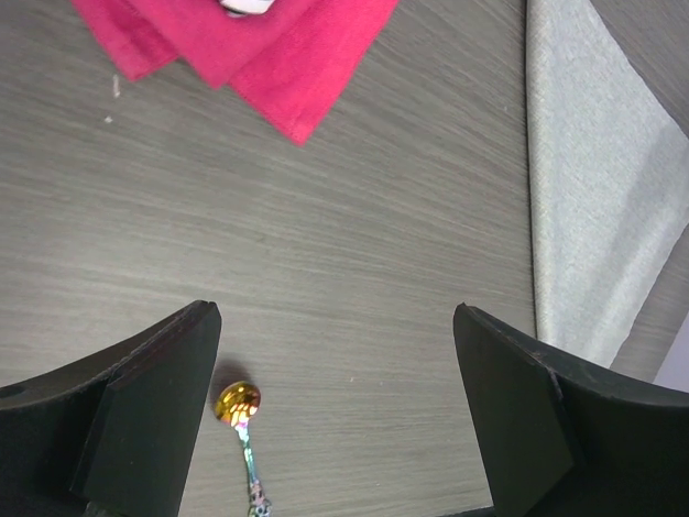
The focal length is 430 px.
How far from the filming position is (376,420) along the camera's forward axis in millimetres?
405

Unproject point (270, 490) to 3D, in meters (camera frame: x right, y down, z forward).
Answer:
(-0.063, 0.198, 0.366)

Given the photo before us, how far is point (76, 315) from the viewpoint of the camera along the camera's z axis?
0.817 ft

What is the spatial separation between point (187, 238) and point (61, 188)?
0.071 m

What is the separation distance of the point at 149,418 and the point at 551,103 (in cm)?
39.3

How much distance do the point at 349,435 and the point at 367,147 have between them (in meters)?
0.255

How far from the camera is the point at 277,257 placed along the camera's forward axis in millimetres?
302

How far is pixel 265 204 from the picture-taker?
0.286 m

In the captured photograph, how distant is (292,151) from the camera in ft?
0.930

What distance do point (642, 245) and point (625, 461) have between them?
59.3 centimetres

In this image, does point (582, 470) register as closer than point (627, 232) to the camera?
Yes

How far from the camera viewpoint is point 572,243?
0.467m

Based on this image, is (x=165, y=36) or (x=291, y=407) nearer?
(x=165, y=36)

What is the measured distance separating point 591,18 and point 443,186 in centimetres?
20.6

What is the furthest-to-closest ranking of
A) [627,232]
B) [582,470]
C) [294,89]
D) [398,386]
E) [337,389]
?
[627,232] → [398,386] → [337,389] → [294,89] → [582,470]

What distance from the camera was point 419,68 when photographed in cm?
31.1

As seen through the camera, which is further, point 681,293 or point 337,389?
point 681,293

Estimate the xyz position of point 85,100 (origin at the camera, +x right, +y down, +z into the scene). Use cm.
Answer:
(-13.3, -8.1, 22.0)

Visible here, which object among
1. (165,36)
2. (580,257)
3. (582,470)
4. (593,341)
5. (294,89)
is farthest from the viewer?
(593,341)

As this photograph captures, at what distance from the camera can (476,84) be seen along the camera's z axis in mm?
341

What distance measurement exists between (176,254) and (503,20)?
301mm

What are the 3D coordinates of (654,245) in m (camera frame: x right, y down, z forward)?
(0.407, -0.017, 0.561)

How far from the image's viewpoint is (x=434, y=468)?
0.476 m
